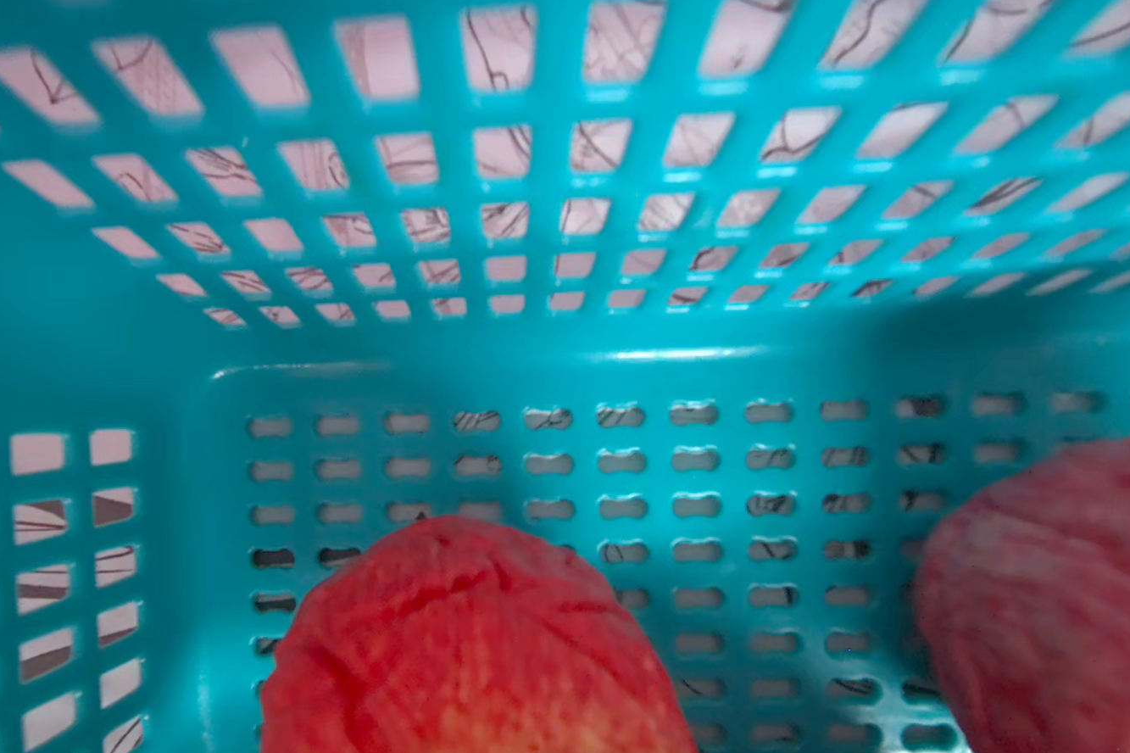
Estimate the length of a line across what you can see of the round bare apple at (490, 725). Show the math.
Real size ≈ 4.6 cm
Edges: (263, 725), (687, 725)
Apparent size = 687 − 263 = 424 px
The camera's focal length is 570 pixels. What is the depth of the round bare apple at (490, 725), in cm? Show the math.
Distance from the camera = focal length × real size ÷ apparent size = 570 × 4.6 ÷ 424 = 6.2 cm
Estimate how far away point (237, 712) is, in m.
0.122
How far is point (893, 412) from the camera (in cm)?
11.6
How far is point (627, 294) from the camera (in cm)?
10.1
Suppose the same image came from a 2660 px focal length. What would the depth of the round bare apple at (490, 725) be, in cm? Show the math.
Distance from the camera = focal length × real size ÷ apparent size = 2660 × 4.6 ÷ 424 = 28.9 cm
